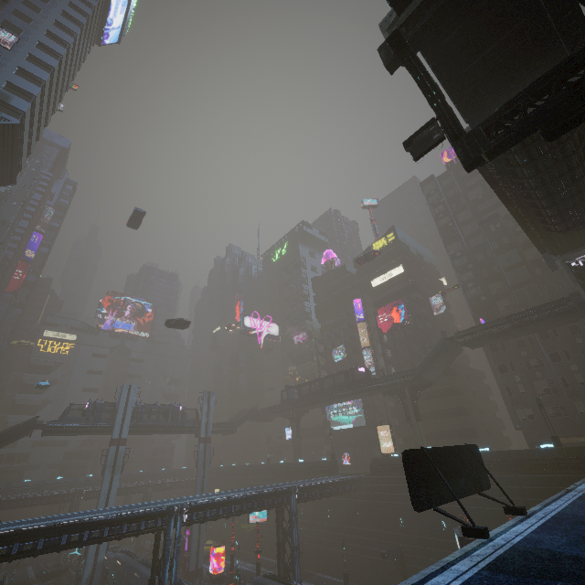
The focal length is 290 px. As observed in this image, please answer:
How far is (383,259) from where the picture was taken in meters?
62.9

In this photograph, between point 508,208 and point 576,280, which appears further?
point 576,280

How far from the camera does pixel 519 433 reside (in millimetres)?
72188

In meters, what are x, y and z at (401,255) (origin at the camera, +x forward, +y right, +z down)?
(61.06, 22.80, -7.73)

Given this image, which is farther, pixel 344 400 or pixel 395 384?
pixel 344 400

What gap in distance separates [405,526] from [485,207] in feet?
164

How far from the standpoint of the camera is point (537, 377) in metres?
38.8

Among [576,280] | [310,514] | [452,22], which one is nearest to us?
[452,22]

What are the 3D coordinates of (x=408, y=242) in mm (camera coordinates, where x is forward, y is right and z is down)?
(64312, 25424, -10953)

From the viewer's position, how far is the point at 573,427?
3500cm

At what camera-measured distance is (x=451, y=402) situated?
45.2 m

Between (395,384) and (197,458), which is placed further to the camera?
(197,458)

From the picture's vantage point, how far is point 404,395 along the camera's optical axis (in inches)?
1731

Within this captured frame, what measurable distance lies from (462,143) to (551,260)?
22.2 metres

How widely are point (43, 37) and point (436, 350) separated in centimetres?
6223

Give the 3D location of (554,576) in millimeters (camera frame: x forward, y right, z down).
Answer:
(7051, 6313, 6841)

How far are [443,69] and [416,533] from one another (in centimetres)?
4509

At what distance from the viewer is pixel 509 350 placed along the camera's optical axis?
4066 cm

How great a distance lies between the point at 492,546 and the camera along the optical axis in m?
9.40

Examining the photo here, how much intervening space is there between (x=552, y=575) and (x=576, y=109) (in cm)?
1351

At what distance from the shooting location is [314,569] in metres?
43.6

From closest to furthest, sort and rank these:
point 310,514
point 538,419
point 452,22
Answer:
point 452,22 → point 538,419 → point 310,514

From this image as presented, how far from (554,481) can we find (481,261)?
1242 inches
